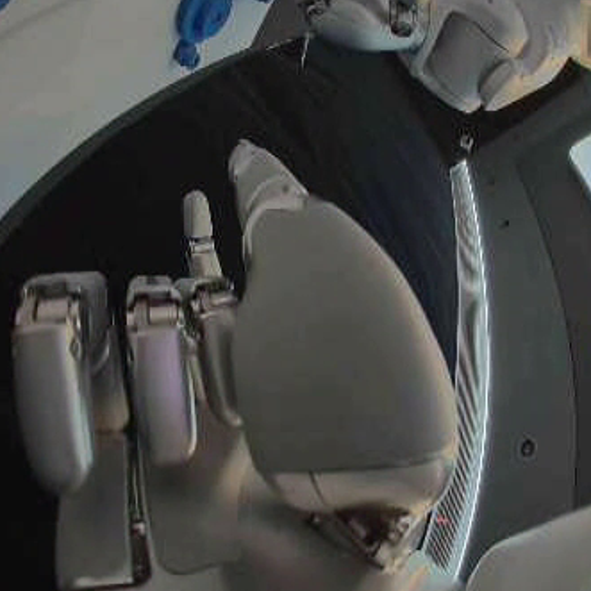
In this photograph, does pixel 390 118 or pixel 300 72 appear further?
pixel 390 118

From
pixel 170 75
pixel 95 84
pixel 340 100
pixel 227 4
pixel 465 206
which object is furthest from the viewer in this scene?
pixel 465 206

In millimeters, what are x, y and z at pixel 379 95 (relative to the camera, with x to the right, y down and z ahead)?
(648, -1121, 1452)

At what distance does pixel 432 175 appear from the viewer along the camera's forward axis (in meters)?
1.763

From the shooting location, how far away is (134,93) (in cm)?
15.4

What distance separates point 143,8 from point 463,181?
2693 mm

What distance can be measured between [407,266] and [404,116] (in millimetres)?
1174

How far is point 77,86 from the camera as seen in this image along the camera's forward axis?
0.091m

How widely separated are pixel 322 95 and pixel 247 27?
0.944m

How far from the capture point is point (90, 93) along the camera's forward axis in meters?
0.107

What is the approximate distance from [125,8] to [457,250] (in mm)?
2184

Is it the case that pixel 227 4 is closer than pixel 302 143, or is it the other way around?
pixel 227 4

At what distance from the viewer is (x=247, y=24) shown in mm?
222

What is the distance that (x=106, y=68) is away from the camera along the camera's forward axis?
104 millimetres

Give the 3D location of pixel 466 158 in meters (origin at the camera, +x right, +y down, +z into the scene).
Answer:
(1.872, -1.077, 2.066)

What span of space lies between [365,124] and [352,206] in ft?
1.785

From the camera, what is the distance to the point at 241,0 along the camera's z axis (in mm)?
174

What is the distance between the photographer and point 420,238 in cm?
135.7

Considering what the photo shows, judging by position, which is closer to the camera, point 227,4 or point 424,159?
point 227,4

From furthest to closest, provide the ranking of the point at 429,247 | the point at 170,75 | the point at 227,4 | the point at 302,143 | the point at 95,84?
the point at 429,247
the point at 302,143
the point at 170,75
the point at 227,4
the point at 95,84

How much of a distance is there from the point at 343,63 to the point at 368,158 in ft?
2.009

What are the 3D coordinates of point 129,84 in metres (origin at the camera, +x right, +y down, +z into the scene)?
(-0.139, -0.142, 0.139)

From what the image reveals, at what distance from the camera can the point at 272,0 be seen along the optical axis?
21.9 centimetres
